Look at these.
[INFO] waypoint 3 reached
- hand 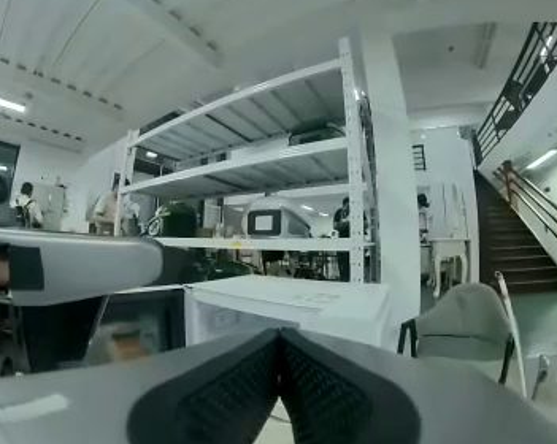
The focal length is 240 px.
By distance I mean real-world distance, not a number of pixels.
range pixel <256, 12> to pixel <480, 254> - 362 cm
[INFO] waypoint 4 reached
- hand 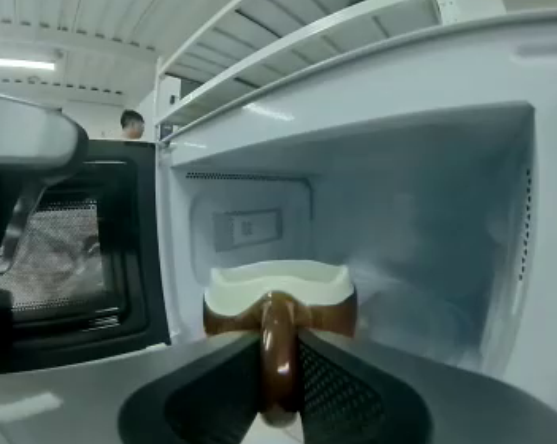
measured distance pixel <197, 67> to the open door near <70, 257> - 186 cm
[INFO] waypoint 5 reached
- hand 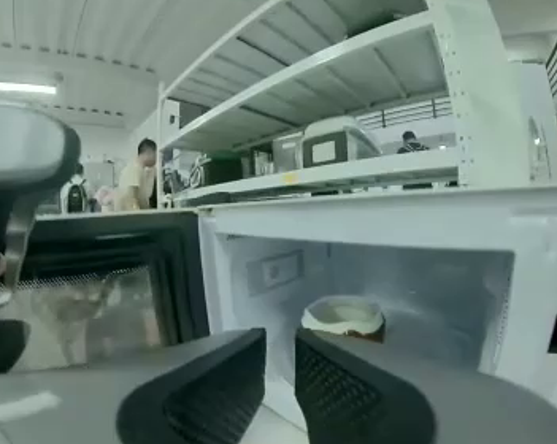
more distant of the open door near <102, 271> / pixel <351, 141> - pixel <351, 141>
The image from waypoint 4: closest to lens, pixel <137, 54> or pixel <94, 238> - pixel <94, 238>
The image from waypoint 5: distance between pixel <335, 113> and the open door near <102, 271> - 137 cm
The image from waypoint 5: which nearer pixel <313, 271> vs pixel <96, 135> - pixel <313, 271>
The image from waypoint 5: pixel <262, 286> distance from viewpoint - 38 cm
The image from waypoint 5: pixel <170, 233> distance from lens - 26 cm
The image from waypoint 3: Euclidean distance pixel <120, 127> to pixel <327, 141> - 367 cm
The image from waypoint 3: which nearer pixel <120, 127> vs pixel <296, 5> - pixel <296, 5>
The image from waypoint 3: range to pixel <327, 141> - 96 cm
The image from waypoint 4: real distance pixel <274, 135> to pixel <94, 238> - 23 cm
